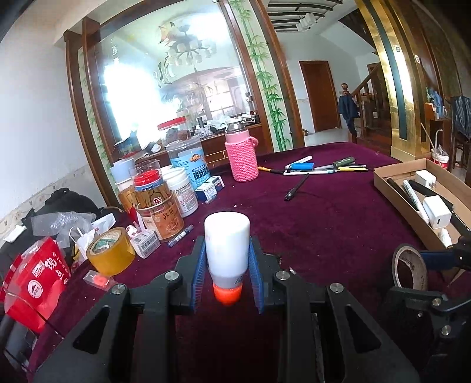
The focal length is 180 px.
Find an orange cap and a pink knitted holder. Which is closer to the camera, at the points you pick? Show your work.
Orange cap: at (228, 297), depth ≈ 10.9 cm
Pink knitted holder: at (241, 153), depth ≈ 48.9 cm
Comparison: 10.9 < 48.9
Closer: orange cap
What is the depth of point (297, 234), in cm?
27.1
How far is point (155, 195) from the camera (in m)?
0.32
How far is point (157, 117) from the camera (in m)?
1.32
